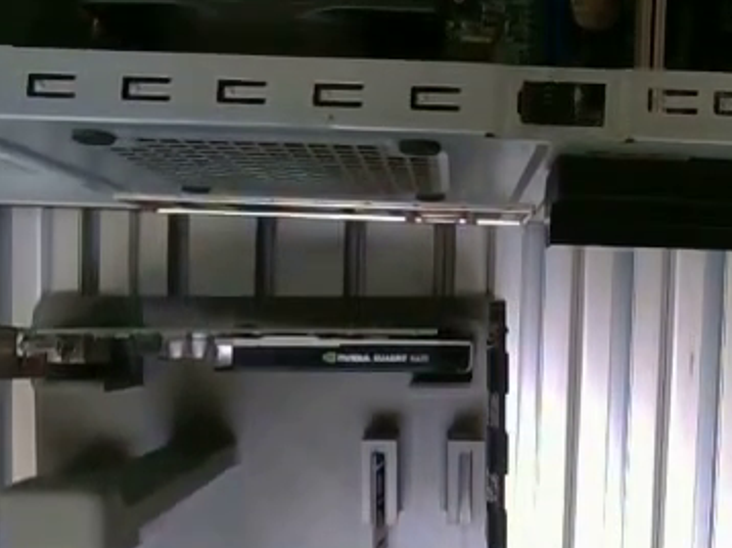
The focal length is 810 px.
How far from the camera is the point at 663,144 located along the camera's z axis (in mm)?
183

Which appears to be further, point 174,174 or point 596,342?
point 596,342

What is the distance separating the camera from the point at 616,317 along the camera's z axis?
34.4 cm

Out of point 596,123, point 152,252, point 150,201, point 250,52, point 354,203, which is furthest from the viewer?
point 152,252

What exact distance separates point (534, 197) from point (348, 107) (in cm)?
10.2

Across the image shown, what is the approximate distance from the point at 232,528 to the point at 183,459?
0.055m

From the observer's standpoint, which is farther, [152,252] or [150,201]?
[152,252]

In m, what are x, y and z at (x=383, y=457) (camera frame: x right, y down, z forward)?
(0.007, 0.075, 0.329)

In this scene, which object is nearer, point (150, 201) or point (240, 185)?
point (240, 185)

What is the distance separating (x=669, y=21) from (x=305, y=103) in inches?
8.31

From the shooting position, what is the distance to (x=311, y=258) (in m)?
0.360

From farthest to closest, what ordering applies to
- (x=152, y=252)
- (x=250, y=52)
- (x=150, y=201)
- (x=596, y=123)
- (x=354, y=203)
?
(x=152, y=252)
(x=150, y=201)
(x=354, y=203)
(x=250, y=52)
(x=596, y=123)

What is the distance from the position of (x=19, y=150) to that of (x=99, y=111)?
54 mm

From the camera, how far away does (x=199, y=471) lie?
30.5cm

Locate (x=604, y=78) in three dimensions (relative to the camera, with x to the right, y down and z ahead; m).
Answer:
(0.054, -0.044, 0.183)

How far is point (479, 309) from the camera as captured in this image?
1.144 feet

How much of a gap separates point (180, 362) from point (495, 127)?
216 millimetres

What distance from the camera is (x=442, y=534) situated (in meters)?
0.343

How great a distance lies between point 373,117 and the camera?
188 millimetres

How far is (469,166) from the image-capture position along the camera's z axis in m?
0.224

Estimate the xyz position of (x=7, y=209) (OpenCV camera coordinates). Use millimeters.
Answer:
(-158, -28, 375)

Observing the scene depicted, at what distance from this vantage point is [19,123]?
20.2cm

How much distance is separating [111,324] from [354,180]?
0.527ft
